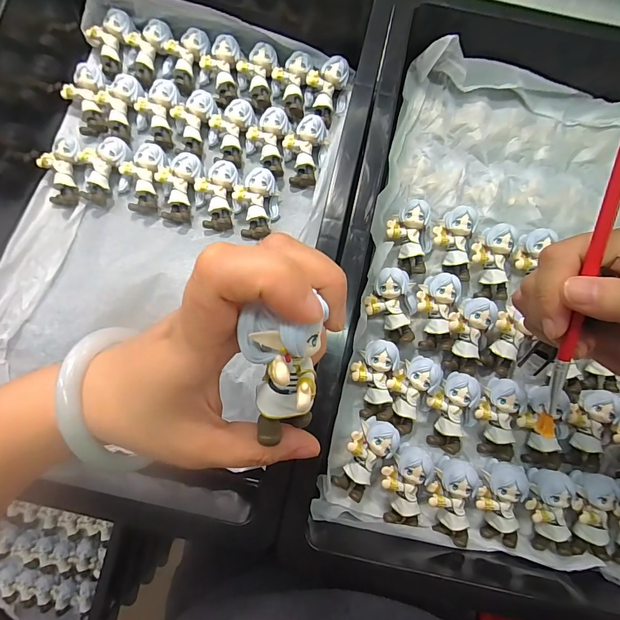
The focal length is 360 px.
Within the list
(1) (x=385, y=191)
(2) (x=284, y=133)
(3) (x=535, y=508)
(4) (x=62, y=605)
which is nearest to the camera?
(3) (x=535, y=508)

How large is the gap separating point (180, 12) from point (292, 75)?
0.12m

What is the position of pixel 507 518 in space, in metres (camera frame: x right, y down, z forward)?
(0.149, 0.158, 0.257)

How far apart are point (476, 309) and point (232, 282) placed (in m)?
0.24

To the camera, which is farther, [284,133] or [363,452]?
[284,133]

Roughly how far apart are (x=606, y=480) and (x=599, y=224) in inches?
8.61

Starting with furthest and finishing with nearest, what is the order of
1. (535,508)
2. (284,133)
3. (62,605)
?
(62,605) → (284,133) → (535,508)

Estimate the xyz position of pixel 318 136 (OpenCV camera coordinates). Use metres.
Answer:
(0.009, -0.158, 0.351)

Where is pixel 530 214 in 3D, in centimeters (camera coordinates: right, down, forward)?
(20.2, -8.5, 33.5)

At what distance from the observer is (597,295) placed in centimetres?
15.1

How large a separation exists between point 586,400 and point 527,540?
0.399 feet

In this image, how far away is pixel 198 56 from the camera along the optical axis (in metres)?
0.38

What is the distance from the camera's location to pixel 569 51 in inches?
13.84

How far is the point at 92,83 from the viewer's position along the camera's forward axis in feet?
1.19

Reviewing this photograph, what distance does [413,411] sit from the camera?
0.28 m

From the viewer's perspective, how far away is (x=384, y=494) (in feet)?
0.93

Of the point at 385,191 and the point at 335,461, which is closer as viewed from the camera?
the point at 335,461

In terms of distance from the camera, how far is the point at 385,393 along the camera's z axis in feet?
0.92

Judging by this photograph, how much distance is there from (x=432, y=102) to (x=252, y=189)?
18.6 cm

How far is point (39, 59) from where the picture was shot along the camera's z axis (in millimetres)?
462

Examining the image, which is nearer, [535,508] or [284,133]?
[535,508]

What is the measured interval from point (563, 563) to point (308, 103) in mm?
460

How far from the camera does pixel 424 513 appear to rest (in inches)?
10.83
